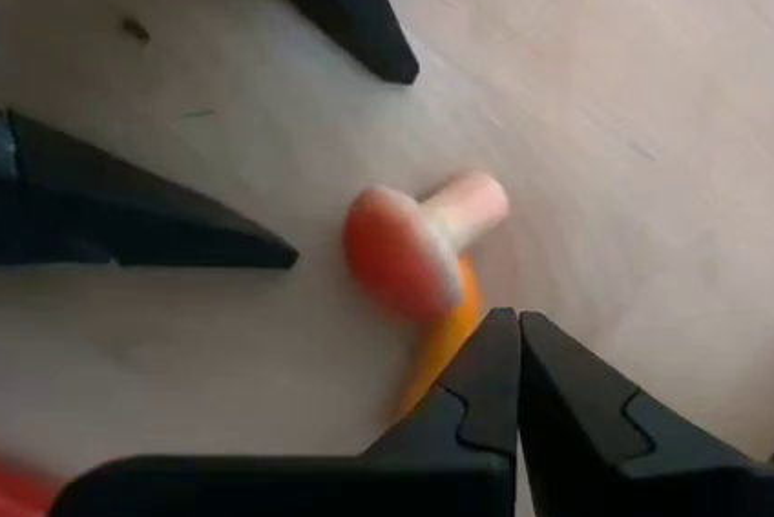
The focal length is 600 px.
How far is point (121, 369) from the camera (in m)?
0.124
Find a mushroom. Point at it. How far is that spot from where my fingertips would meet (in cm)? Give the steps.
Where the fingertips would meet: at (519, 333), depth ≈ 10.9 cm
Mushroom: at (407, 236), depth ≈ 12.0 cm
Ahead = object depth - fingertip depth = 12.0 - 10.9 = 1.1 cm
Right of the fingertips ≈ -2.1 cm
Down from the fingertips ≈ -1.8 cm
Total distance = √(ahead² + right² + down²) = √(1.1² + (-2.1)² + (-1.8)²) = 3.0 cm
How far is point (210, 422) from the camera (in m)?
0.130
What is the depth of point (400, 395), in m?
0.139
